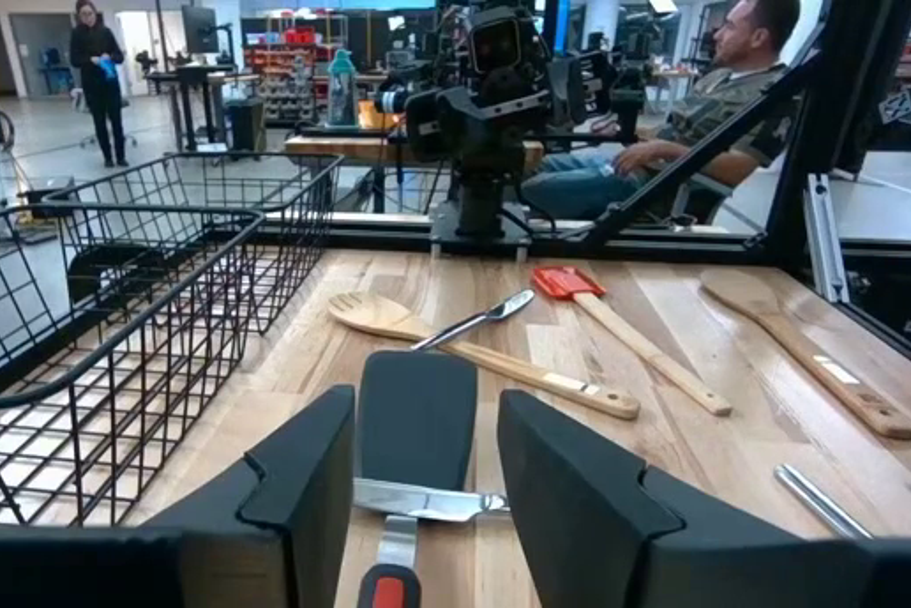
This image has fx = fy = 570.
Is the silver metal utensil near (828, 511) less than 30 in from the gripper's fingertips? Yes
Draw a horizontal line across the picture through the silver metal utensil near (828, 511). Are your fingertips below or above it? Above
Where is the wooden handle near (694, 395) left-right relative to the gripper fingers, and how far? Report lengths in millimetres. 196 mm right
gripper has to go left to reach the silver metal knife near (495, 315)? No
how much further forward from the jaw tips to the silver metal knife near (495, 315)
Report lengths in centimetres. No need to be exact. ~37 cm
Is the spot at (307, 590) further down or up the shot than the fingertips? Down
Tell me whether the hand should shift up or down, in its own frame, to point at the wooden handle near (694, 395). Down
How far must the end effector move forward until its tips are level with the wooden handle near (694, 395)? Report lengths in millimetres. ~243 mm
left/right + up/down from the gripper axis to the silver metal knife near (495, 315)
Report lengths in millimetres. 84 mm right, 106 mm down
